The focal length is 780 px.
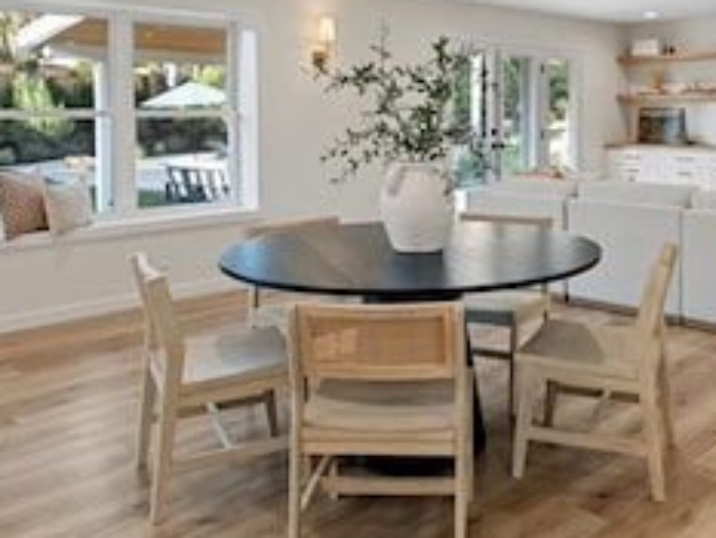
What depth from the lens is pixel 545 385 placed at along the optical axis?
11.3ft

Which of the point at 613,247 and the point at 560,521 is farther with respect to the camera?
the point at 613,247

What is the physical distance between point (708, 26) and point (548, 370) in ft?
24.1

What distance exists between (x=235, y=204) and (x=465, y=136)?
10.6 ft

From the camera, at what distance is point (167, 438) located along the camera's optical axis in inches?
109

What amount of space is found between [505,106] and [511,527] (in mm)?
6118

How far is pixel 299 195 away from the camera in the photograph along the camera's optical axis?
6433 mm

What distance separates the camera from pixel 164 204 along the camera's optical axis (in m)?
5.96

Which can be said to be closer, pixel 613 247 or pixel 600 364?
pixel 600 364

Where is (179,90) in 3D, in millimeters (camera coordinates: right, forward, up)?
(-1275, 5840, 1347)

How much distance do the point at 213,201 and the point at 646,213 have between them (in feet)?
10.7

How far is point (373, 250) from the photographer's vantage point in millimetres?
3256

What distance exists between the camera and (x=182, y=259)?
5845 mm

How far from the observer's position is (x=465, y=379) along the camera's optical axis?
2.38 m

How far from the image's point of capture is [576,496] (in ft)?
9.33

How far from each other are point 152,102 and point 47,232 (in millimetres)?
1140

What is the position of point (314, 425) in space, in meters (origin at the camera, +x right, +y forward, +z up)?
(-0.10, 2.43, -0.43)

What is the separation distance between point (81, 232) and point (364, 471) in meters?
2.98

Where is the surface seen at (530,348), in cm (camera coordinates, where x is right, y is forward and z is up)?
(66, 294, -28)

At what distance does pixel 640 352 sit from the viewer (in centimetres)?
272
